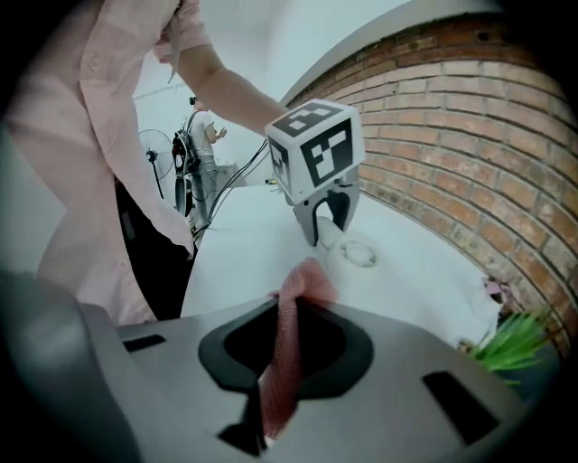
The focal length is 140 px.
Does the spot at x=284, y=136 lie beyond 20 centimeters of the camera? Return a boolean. false
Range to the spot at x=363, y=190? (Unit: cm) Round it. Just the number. 56
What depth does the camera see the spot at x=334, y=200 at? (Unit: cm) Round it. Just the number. 23
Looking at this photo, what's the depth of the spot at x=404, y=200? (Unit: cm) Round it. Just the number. 38
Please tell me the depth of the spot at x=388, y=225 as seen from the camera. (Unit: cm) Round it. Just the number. 33
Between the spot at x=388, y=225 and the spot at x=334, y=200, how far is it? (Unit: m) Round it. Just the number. 0.22
